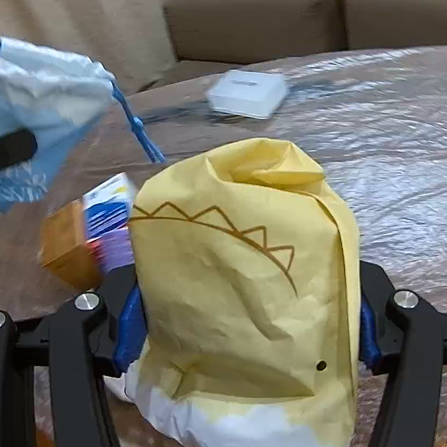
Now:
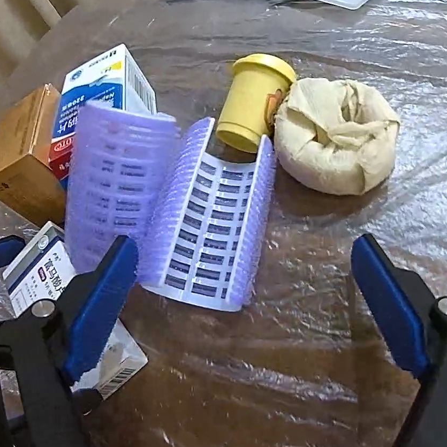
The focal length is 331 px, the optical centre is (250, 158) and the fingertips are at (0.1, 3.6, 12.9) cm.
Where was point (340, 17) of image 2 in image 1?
[257, 126]
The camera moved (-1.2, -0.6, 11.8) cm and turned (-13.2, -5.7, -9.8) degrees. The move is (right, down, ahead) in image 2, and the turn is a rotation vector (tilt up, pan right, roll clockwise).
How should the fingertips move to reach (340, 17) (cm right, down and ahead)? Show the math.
Same point in image 1: (257, 126)
Lens distortion: too large to triangulate
Depth ≈ 22.0 cm
Right of the camera ≈ 6.6 cm
Down from the camera ≈ -10.3 cm
Offset = (right, down, depth) - fingertips = (6.6, -10.3, 22.0) - (0.1, 3.6, 12.9) = (6.5, -13.9, 9.1) cm
Would the fingertips close on that exact spot? no
